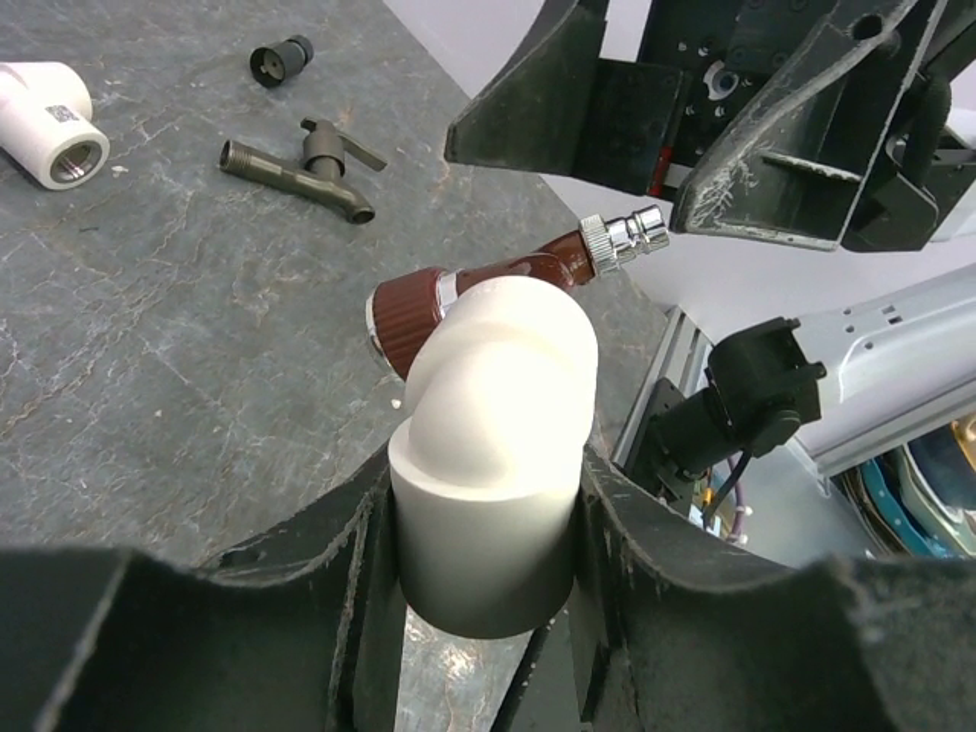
If a scanner moves across this frame left to right, which of the white elbow fitting seen at (485, 450) or the faucet seen at (313, 179) gets scanned earlier? The faucet
Would sliding the white elbow fitting seen at (485, 450) rightward in the image start closing the horizontal gap to the faucet seen at (313, 179)? No
